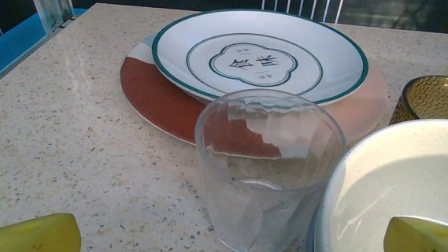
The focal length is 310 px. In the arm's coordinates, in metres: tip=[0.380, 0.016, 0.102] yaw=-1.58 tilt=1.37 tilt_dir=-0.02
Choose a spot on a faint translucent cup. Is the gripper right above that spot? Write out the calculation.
Faint translucent cup: at (270, 146)
Going straight down, the gripper lands: below the image
Error right in the image ≈ 0.030 m
Error up in the image ≈ 0.099 m
Image right, in the arm's axes = (cos(yaw), sin(yaw)) = (cos(-1.58), sin(-1.58)) = (-0.009, -1.000)
Image up, in the arm's axes = (-sin(yaw), cos(yaw)) = (1.000, -0.009)
Move = error right · image right + error up · image up = 0.030 · (-0.009, -1.000) + 0.099 · (1.000, -0.009) = (0.099, -0.031) m
New position = tip + move = (0.380, 0.016) + (0.099, -0.031) = (0.479, -0.015) m
Distance to move = √(0.099² + (-0.031)²) = 0.104 m
Lined up (within 0.02 m)? 0.104 ≥ 0.02, so no
